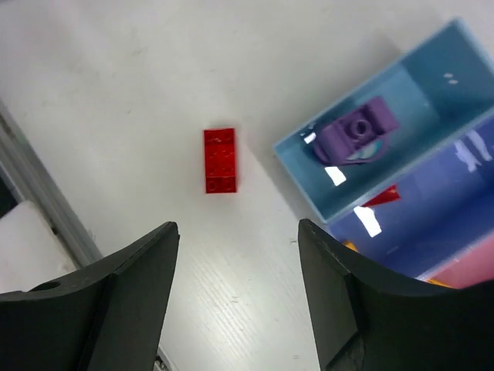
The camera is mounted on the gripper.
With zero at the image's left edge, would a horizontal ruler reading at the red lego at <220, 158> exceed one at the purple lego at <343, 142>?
No
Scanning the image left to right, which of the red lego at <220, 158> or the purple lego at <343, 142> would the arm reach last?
The purple lego
